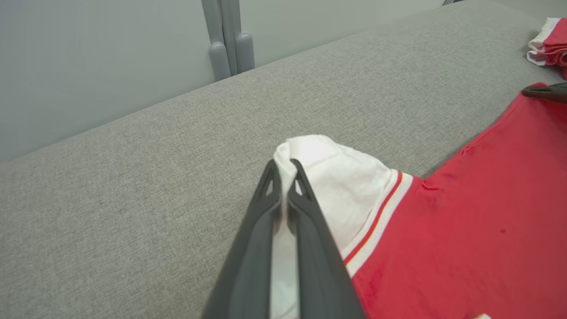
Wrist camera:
<question>Which lies at a shorter distance from the camera: the grey post at (x=228, y=34) or point (x=252, y=109)? Answer in a sentence.</question>
<answer>That would be point (x=252, y=109).</answer>
<question>In this image, which is closer: point (x=386, y=89) or point (x=407, y=152)? Answer in a sentence.</question>
<answer>That would be point (x=407, y=152).</answer>
<question>Depth to point (x=295, y=183), please. Answer in a sentence.</question>
<answer>The camera is 3.6 inches from point (x=295, y=183).</answer>
<question>Please compute the straight-line distance between the grey post at (x=228, y=34) and point (x=407, y=152). Tell me briefly.</question>
<answer>About 17.7 inches apart.</answer>
<question>Depth of point (x=228, y=93) minus depth of point (x=468, y=231)? Tell me briefly.</question>
<answer>Estimated 2.9 inches.</answer>
<question>Give me the range from the camera to point (x=515, y=310). Answer in a sentence.</question>
<answer>I'd estimate 6.2 inches.</answer>
